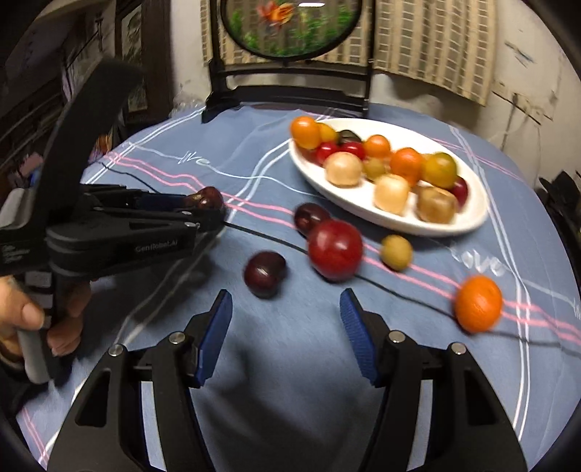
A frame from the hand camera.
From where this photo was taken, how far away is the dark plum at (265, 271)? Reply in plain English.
The z-distance from the camera to the dark plum at (265, 271) is 14.2 centimeters.

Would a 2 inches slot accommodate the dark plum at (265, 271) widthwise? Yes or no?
yes

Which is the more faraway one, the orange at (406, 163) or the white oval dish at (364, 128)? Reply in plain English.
Given the orange at (406, 163) and the white oval dish at (364, 128), the farther one from the lens is the white oval dish.

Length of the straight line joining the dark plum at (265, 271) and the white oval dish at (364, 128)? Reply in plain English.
In the real scene, the dark plum at (265, 271) and the white oval dish at (364, 128) are separated by 29.2 centimeters, point to point.

